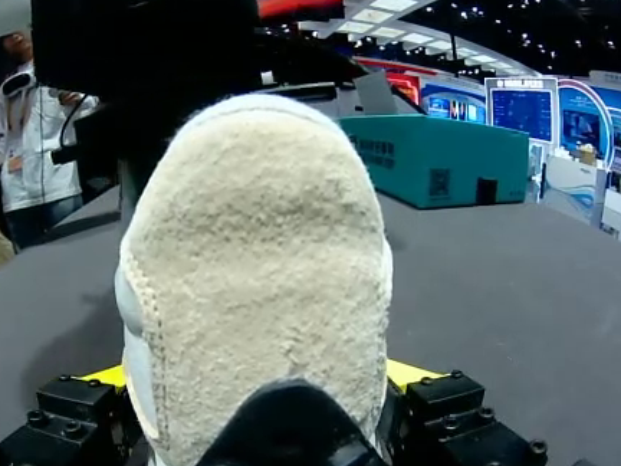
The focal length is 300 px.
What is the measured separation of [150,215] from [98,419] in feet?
0.177

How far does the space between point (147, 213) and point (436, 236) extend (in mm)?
335

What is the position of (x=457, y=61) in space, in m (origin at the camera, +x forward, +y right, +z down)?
(5.455, 3.428, -3.801)

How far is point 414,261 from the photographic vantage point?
0.911 ft

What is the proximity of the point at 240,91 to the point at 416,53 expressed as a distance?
22.841 feet

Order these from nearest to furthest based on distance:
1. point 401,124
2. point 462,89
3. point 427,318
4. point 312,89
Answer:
1. point 312,89
2. point 427,318
3. point 401,124
4. point 462,89

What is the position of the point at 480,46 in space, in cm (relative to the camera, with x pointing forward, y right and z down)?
(500.3, 391.2, -405.6)

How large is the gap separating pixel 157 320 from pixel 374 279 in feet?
0.157

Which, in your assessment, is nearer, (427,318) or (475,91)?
(427,318)

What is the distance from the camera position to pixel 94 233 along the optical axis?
365mm

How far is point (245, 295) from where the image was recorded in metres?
0.059

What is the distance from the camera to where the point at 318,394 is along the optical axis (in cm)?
5.6

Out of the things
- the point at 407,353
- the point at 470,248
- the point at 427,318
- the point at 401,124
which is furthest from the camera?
the point at 401,124

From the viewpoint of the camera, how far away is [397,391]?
0.263 feet

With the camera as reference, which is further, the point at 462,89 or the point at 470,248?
the point at 462,89

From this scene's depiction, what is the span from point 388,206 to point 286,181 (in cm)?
41.9

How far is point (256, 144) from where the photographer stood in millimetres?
61

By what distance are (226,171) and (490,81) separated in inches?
305.07

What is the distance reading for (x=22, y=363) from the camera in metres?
0.118

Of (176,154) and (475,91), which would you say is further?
(475,91)

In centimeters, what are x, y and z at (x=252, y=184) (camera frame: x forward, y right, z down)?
(6.1, -1.2, -1.0)

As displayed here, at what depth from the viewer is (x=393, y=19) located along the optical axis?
5.106 m

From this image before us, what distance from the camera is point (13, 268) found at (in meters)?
0.248
